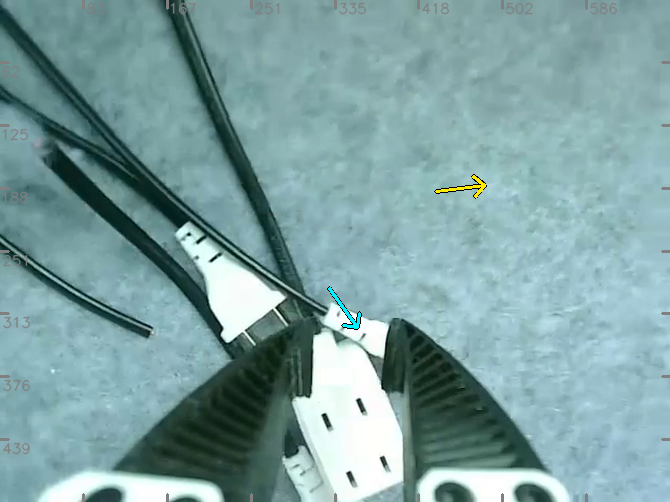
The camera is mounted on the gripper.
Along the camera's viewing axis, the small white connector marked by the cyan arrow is 0.163 meters out.
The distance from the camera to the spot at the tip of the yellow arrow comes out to 0.170 meters.
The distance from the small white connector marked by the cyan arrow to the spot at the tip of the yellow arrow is 0.068 meters.
